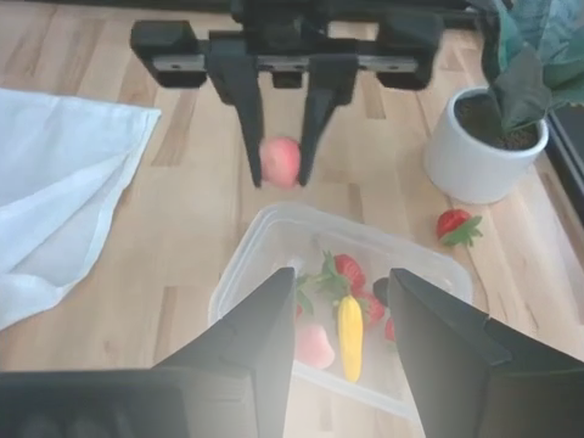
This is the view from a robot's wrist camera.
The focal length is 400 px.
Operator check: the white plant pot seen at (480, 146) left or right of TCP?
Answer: right
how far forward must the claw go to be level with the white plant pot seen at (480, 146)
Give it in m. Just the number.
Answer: 0.259
